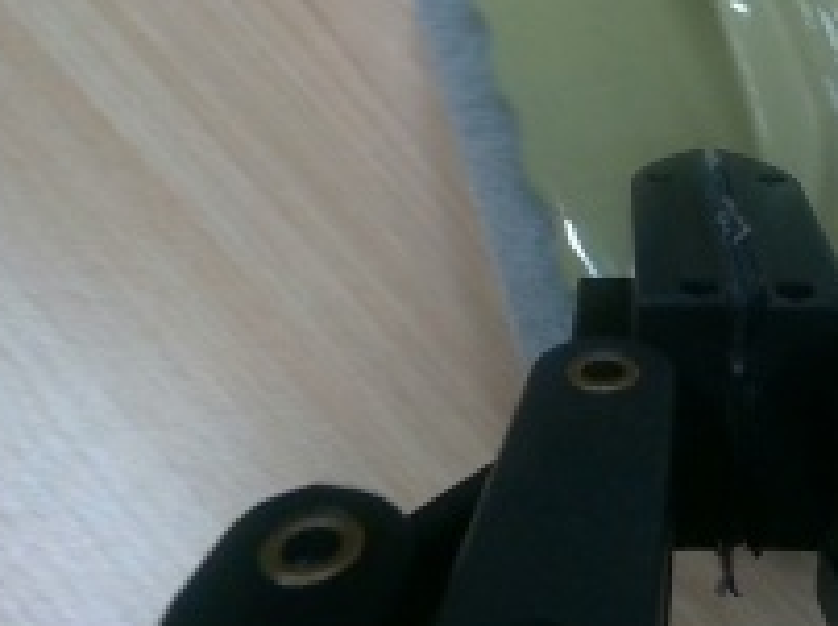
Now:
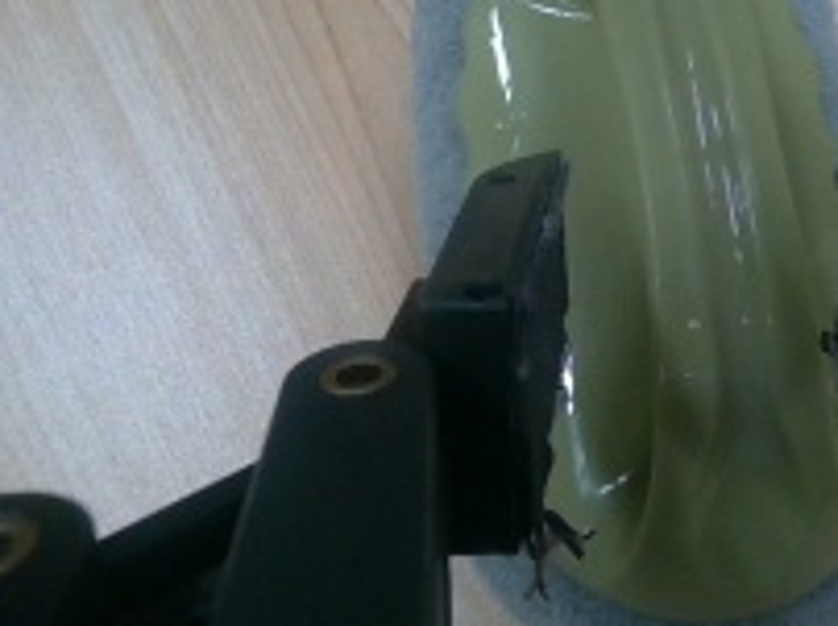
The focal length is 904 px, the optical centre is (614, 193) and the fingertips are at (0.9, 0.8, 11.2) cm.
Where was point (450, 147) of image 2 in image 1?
[468, 34]
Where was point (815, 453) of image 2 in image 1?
out of view
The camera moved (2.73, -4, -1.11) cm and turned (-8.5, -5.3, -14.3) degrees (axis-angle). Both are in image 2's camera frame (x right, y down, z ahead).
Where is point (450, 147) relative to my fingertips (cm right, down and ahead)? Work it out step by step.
Match in image 1: (468, 34)
Lens distortion: small
Without the rotation = (468, 34) rotated by (8.5, 5.3, 14.3) degrees = (610, -128)
Disparity in y = -128 - 147 = -275 px
Pixels from centre = -128 - 193 = -321 px
Depth = (focal length * move down - pixels from centre * move ahead) / disparity = (904 * (-4) - (-321) * (-1.11)) / (-275) = (-3616 - 356.31) / (-275) = -3972.31 / (-275) = 14.4 cm
Right of the camera = (x - centre x) * depth / focal length = (450 - 614) * 14.4 / 904 = -2.6 cm
Down from the camera = (y - centre y) * depth / focal length = (147 - 193) * 14.4 / 904 = -0.7 cm
From the fingertips = (right, down, depth) - fingertips = (-2.6, -0.7, 14.4) - (0.9, 0.8, 11.2) = (-3.5, -1.5, 3.2) cm
If I closed now, would that point be between the fingertips? no
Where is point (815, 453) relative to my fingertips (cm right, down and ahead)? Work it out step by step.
Match in image 1: out of view, so can't triangulate
Estimated depth: about 12.4 cm
Right of the camera = (x - centre x) * depth / focal length = (815 - 614) * 12.4 / 904 = 2.8 cm
Down from the camera = (y - centre y) * depth / focal length = (453 - 193) * 12.4 / 904 = 3.6 cm
From the fingertips = (right, down, depth) - fingertips = (2.8, 3.6, 12.4) - (0.9, 0.8, 11.2) = (1.9, 2.8, 1.2) cm
If I closed now, would that point be between the fingertips? no
